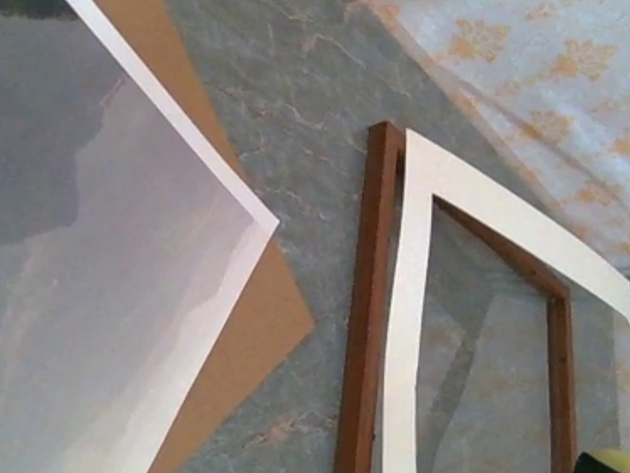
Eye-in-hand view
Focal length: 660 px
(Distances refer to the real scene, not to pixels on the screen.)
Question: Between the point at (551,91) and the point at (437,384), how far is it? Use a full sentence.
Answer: The point at (437,384) and the point at (551,91) sit about 12.3 in from each other.

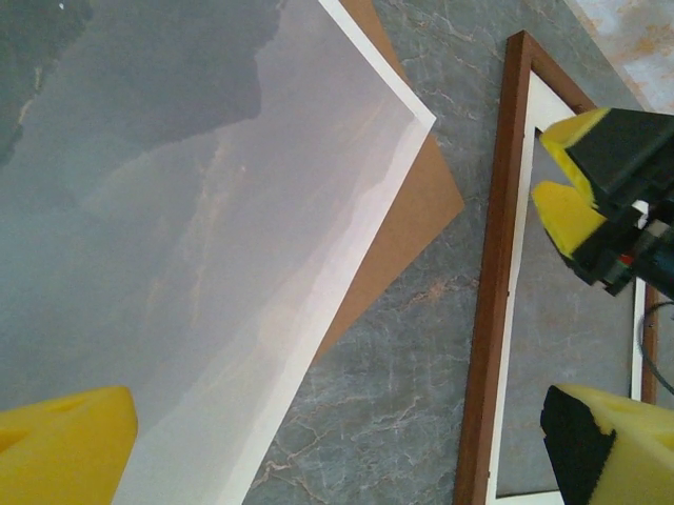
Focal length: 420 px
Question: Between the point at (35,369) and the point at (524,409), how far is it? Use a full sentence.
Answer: The point at (524,409) and the point at (35,369) sit about 13.3 in from each other.

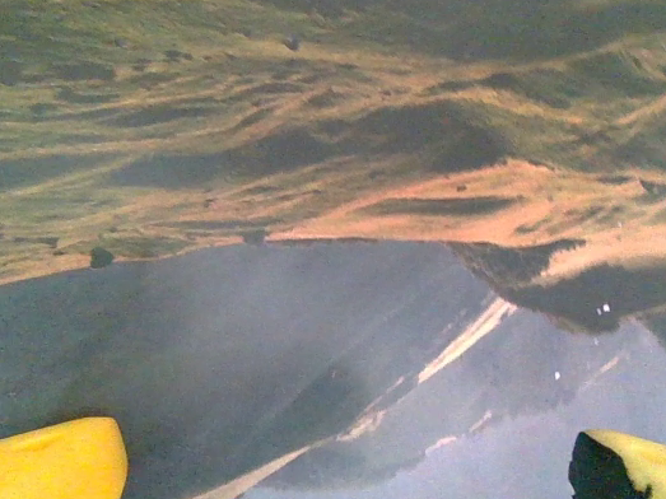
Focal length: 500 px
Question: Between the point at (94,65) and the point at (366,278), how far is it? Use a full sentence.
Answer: The point at (366,278) and the point at (94,65) sit about 2.8 in from each other.

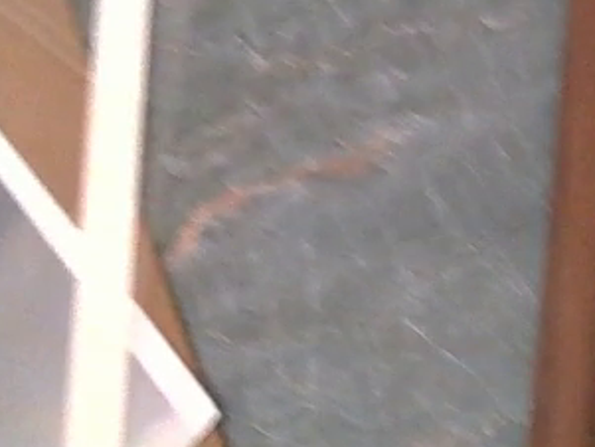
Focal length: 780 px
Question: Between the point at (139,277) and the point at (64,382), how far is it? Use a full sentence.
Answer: The point at (64,382) and the point at (139,277) sit about 1.8 in from each other.

